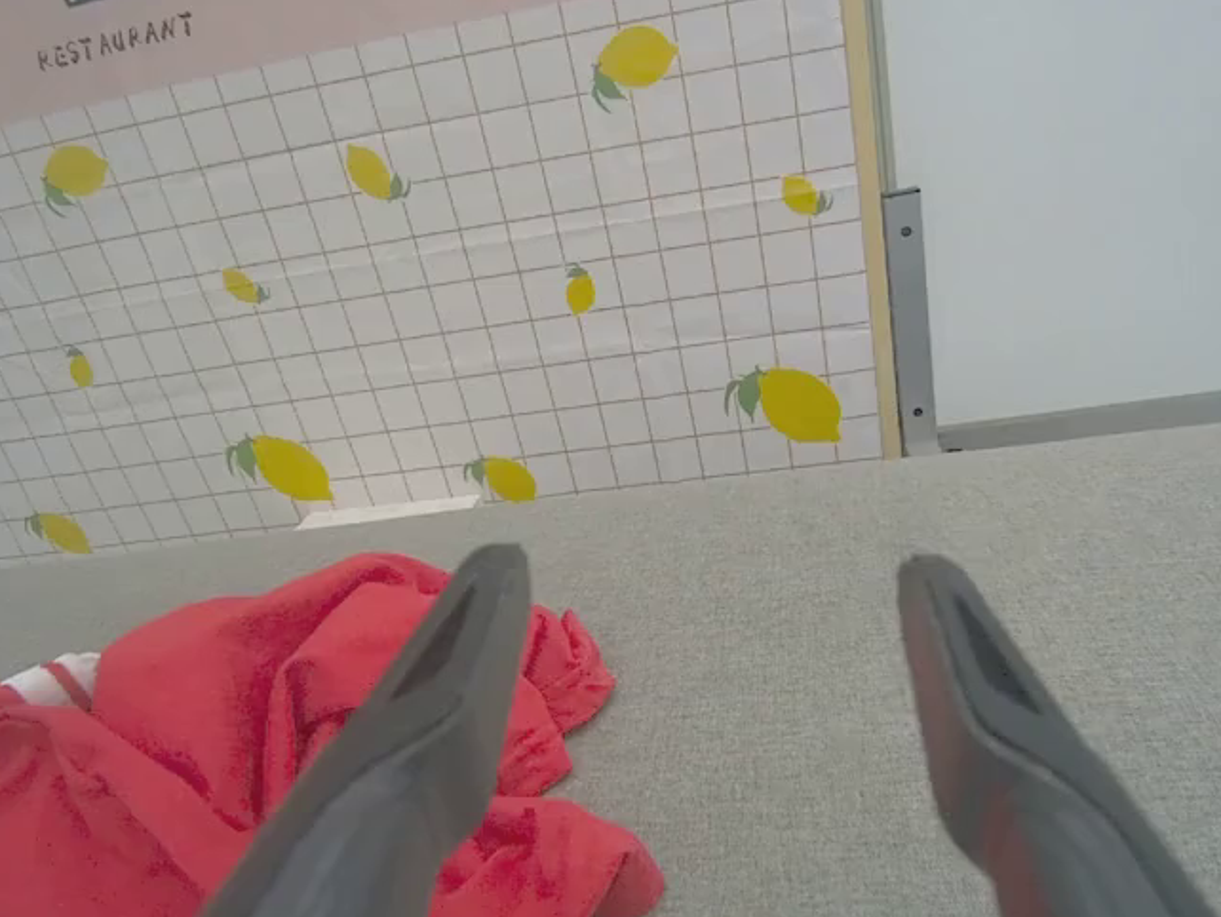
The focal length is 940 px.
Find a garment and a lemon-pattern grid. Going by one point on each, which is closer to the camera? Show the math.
Garment: pixel (124, 756), depth ~ 23.1 cm
Lemon-pattern grid: pixel (352, 214), depth ~ 93.4 cm
Depths: 23.1 < 93.4
Answer: garment
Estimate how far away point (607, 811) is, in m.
0.282
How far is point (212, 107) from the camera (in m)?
0.899
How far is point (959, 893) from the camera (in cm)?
23.9
